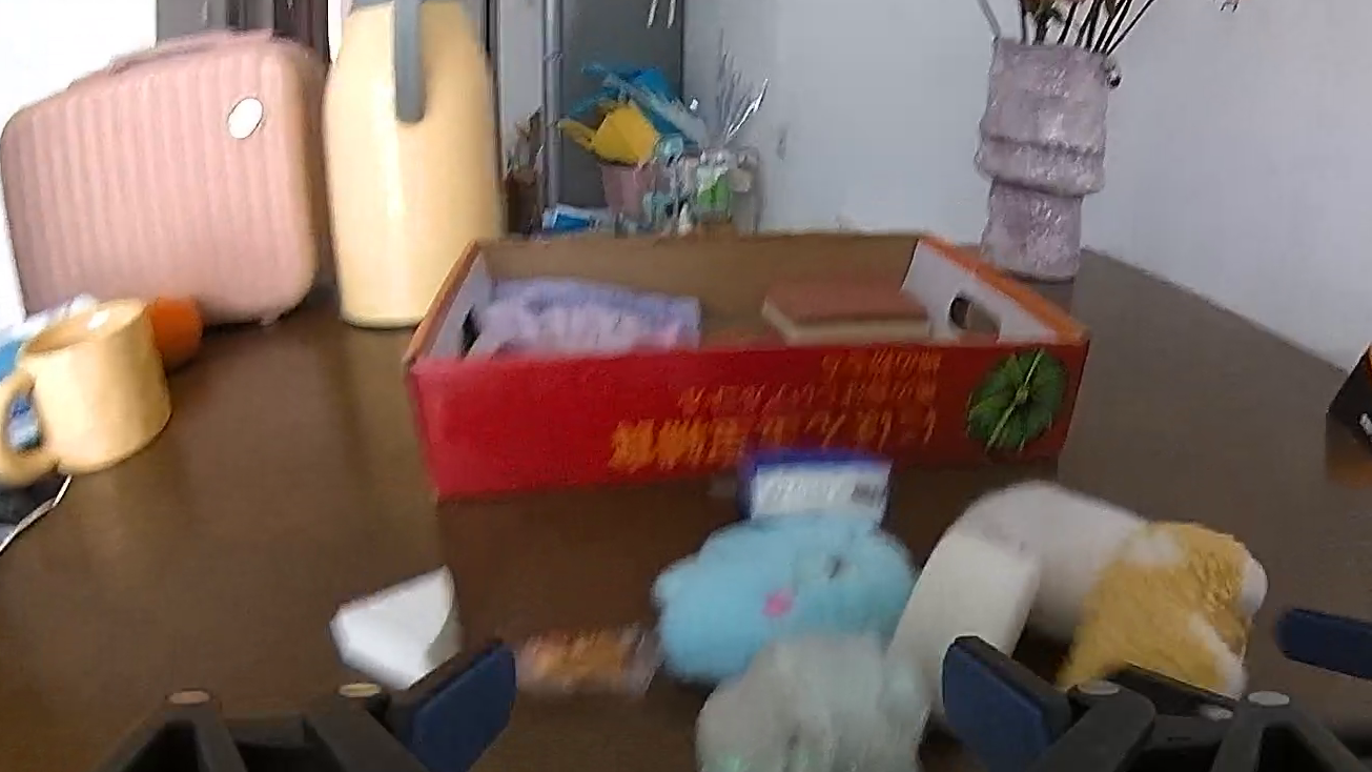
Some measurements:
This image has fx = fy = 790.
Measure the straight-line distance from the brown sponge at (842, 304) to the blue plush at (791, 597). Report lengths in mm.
~319 millimetres
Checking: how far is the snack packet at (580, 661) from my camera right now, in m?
~0.251 metres
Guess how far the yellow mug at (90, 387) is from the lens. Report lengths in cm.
~34.8 centimetres
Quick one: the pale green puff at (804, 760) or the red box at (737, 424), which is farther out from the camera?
The red box
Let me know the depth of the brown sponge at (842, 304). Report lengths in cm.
~52.1 centimetres
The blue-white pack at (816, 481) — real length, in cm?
~5.6 centimetres
